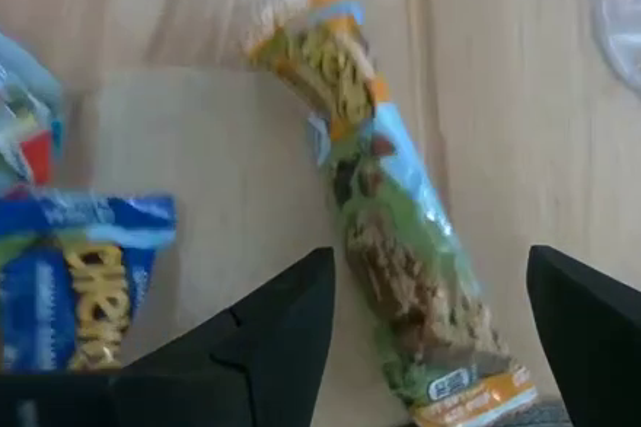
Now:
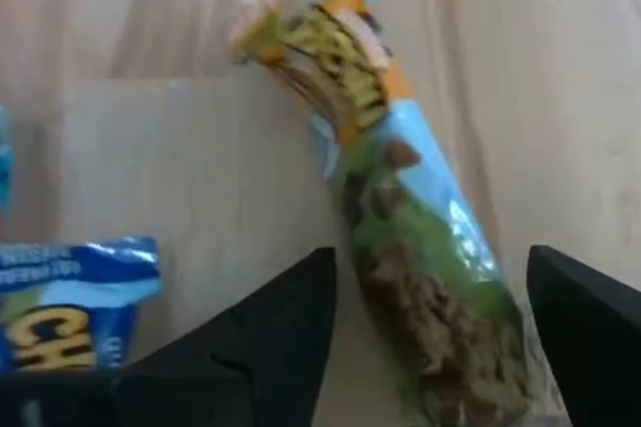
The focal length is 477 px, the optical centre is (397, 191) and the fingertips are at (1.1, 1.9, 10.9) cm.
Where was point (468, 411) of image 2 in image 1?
[427, 346]
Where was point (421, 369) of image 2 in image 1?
[393, 313]
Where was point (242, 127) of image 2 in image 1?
[249, 116]
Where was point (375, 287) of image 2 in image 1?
[357, 249]
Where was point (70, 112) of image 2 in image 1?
[106, 89]
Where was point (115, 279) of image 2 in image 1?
[141, 226]
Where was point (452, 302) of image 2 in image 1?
[418, 263]
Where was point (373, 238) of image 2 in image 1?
[358, 210]
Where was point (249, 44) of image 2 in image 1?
[262, 54]
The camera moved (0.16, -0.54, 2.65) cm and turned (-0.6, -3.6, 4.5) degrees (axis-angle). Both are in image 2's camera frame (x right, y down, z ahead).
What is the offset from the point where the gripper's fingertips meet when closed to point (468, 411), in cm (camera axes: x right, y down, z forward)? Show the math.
In image 1: (427, 346)
Lens distortion: small
Without the rotation = (427, 346) rotated by (0.6, 3.6, -4.5) degrees = (469, 338)
Shift in y = 338 - 411 = -73 px
Pixels from centre = 338 - 191 = 147 px
Depth = (focal length * move down - pixels from centre * move ahead) / shift = (477 * (-0.54) - 147 * 2.65) / (-73) = (-257.58 - 389.55) / (-73) = -647.13 / (-73) = 8.9 cm
Right of the camera = (x - centre x) * depth / focal length = (468 - 397) * 8.9 / 477 = 1.3 cm
Down from the camera = (y - centre y) * depth / focal length = (411 - 191) * 8.9 / 477 = 4.1 cm
From the fingertips = (right, down, depth) - fingertips = (1.3, 4.1, 8.9) - (1.1, 1.9, 10.9) = (0.2, 2.2, -2.0) cm
Would closing now pinch that exact spot? maybe
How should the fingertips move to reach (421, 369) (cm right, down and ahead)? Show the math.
In image 1: (393, 313)
Lens distortion: small
Without the rotation = (393, 313) rotated by (0.6, 3.6, -4.5) degrees = (432, 307)
Shift in y = 307 - 369 = -62 px
Pixels from centre = 307 - 191 = 116 px
Depth = (focal length * move down - pixels from centre * move ahead) / shift = (477 * (-0.54) - 116 * 2.65) / (-62) = (-257.58 - 307.4) / (-62) = -564.98 / (-62) = 9.1 cm
Right of the camera = (x - centre x) * depth / focal length = (421 - 397) * 9.1 / 477 = 0.5 cm
Down from the camera = (y - centre y) * depth / focal length = (369 - 191) * 9.1 / 477 = 3.4 cm
From the fingertips = (right, down, depth) - fingertips = (0.5, 3.4, 9.1) - (1.1, 1.9, 10.9) = (-0.6, 1.5, -1.8) cm
Would closing now pinch that exact spot? yes
